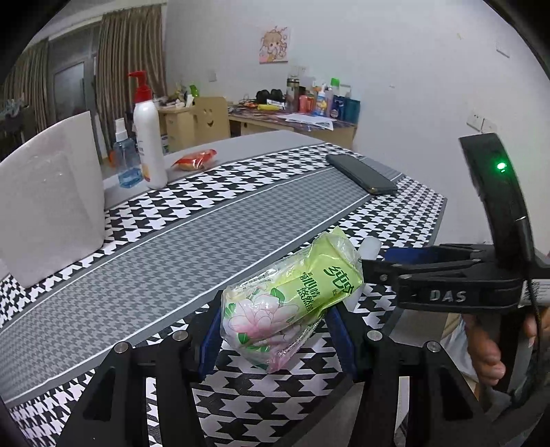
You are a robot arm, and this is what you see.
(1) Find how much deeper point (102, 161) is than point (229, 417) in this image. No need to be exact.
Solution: About 2315 mm
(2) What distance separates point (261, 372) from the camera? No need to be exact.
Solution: About 123 mm
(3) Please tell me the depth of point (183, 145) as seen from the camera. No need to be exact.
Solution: About 1547 mm
